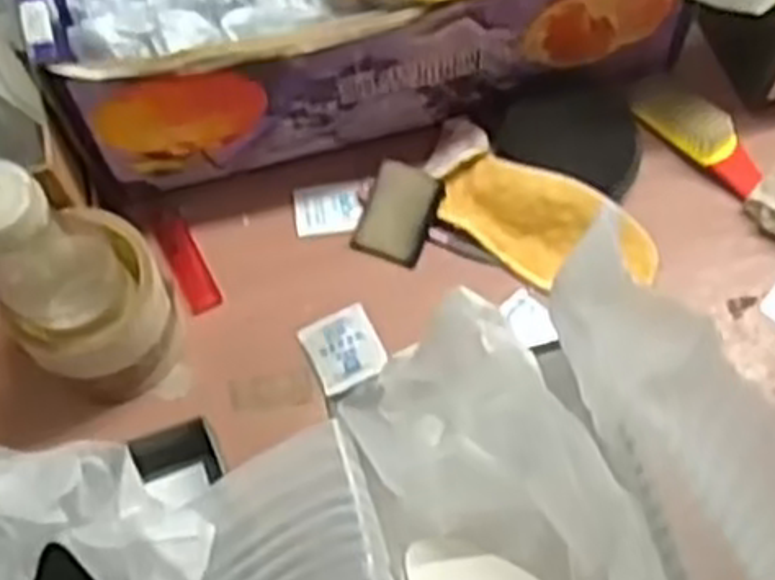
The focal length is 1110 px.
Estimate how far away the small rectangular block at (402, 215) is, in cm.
72.0
